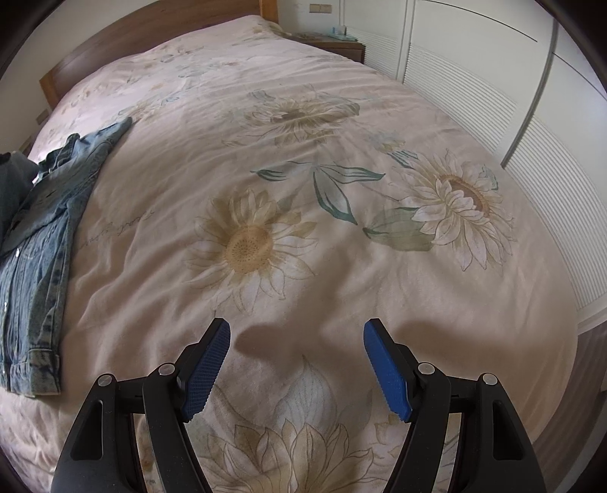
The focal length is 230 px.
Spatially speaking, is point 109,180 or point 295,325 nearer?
point 295,325

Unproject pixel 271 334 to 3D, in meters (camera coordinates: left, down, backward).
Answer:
(0.016, 0.043, -0.127)

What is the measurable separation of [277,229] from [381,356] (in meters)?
0.111

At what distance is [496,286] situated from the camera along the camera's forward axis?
13.2cm

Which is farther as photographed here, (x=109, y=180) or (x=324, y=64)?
(x=324, y=64)

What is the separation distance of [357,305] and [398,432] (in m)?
0.083

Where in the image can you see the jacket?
[41, 235]

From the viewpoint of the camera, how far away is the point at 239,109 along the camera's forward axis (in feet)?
0.853

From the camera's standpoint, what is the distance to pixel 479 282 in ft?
0.445

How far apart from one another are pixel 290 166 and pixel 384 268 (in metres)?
0.121

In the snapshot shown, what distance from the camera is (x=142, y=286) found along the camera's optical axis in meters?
0.147

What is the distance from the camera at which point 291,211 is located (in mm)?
172

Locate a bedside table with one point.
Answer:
(337, 43)

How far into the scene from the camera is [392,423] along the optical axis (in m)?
0.099

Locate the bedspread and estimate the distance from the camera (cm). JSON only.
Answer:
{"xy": [303, 189], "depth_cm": 18.3}

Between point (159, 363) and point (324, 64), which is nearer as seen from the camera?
point (159, 363)

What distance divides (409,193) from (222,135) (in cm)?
20.8

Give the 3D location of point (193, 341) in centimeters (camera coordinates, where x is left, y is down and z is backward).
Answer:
(6.5, 5.1, -12.6)

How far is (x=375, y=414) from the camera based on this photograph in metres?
0.103

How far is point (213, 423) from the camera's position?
10.1cm
